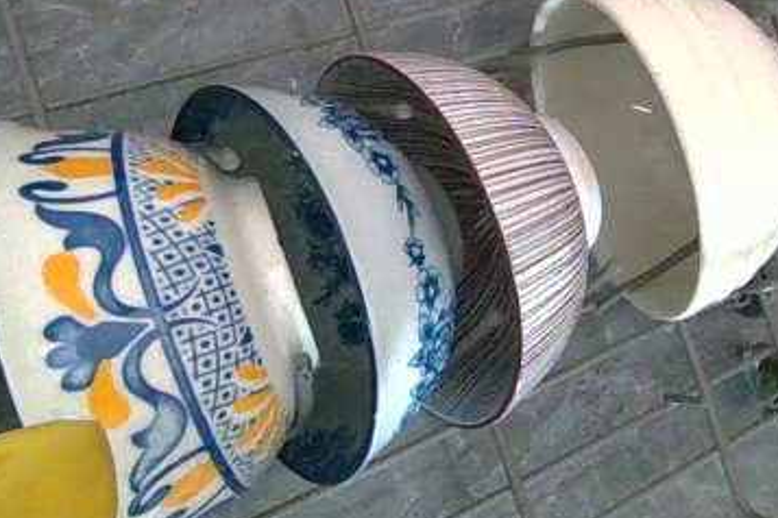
Should the robot shift its gripper right or left to close the space between the gripper and the dark blue floral bowl at x=351, y=260? left
To get to the brown striped bowl at x=489, y=218, what vertical direction in the photo does the blue-and-orange patterned bowl at x=131, y=325 need to move in? up
left or right: which way should the blue-and-orange patterned bowl at x=131, y=325 move to be centred horizontally in the shot? right
To head to the cream bowl at x=707, y=129, should the blue-and-orange patterned bowl at x=131, y=325 move down or up in the image? up
Looking across the image horizontally, which side of the cream bowl at x=707, y=129 are the gripper fingers on? left
From the camera's view, to reach the dark blue floral bowl at x=351, y=260, which way must the brown striped bowl at x=489, y=218 travel horizontally? left
Direction in the image for moving the dark blue floral bowl at x=351, y=260 to the cream bowl at x=707, y=129? Answer up or down. up
